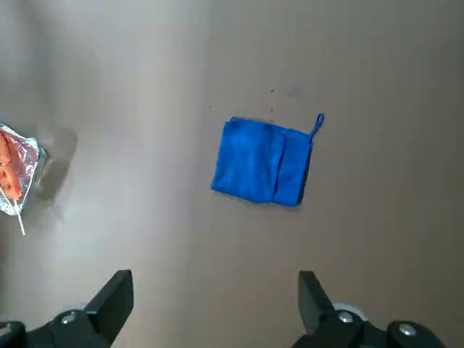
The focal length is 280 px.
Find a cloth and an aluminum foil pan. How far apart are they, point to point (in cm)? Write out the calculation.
Cloth: at (263, 157), depth ≈ 53.1 cm
Aluminum foil pan: at (31, 159), depth ≈ 54.6 cm
Difference across the image ≈ 45.2 cm
Depth difference = 54.6 - 53.1 = 1.5 cm
Distance = sqrt(difference across the image^2 + depth difference^2) = sqrt(45.2^2 + 1.5^2) = 45.2 cm
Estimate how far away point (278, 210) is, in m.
0.550
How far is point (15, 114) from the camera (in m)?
0.556
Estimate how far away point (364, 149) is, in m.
0.533
